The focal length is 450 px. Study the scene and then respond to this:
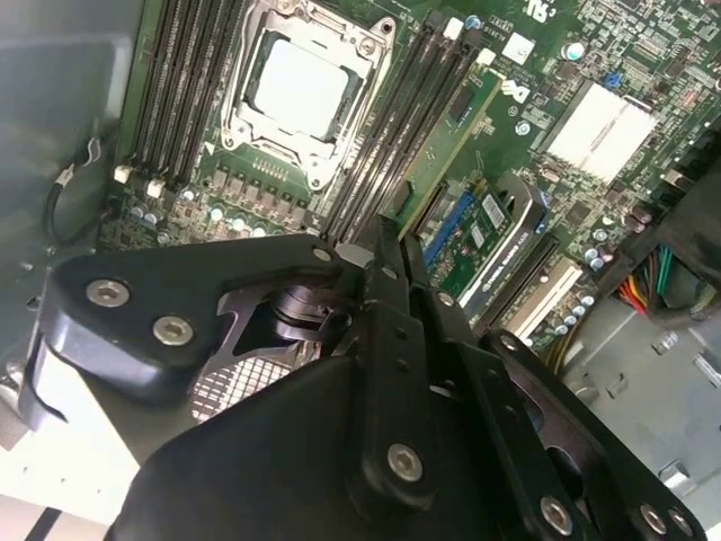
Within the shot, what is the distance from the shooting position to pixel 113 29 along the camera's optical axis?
0.723 feet

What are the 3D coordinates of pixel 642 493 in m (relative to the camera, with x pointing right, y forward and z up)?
(0.056, 0.087, -0.045)

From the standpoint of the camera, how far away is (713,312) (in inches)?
8.91

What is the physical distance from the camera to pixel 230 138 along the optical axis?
0.860 ft

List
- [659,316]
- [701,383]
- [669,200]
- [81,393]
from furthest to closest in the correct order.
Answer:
[669,200] → [659,316] → [701,383] → [81,393]

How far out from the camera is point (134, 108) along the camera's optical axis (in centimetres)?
25.6

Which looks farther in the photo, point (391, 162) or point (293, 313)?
point (391, 162)

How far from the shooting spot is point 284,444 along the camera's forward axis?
0.222ft

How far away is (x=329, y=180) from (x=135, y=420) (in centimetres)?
21.6

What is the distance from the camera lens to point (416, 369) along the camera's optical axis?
8.7 cm

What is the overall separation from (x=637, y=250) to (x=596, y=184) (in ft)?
0.15

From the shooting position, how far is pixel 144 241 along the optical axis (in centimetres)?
30.1

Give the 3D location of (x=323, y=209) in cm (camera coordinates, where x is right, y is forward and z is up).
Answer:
(-2.2, 28.2, 3.7)

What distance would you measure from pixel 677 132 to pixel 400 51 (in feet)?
0.53

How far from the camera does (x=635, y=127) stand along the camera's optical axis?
9.35 inches

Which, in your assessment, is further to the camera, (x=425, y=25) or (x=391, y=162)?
(x=391, y=162)

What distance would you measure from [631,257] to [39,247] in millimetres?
337

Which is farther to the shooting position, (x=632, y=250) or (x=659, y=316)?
(x=632, y=250)

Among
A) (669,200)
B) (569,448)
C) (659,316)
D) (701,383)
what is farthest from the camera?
(669,200)

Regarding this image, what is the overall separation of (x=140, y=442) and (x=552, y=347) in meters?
0.31

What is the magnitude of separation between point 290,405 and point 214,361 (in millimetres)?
28

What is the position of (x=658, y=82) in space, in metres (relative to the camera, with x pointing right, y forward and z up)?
(0.160, 0.236, 0.099)

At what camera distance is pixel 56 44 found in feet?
0.61
